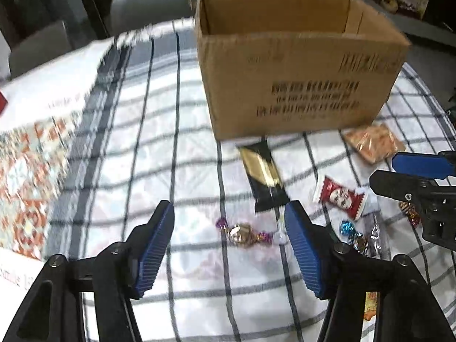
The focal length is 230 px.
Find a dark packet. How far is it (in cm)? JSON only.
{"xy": [267, 186], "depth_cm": 24.5}
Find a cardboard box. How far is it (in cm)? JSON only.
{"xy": [305, 59], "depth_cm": 19.0}
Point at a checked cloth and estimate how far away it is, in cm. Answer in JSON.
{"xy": [224, 308], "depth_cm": 18.4}
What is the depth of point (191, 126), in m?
0.316
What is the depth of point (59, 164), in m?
0.299
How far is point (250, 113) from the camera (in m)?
0.252
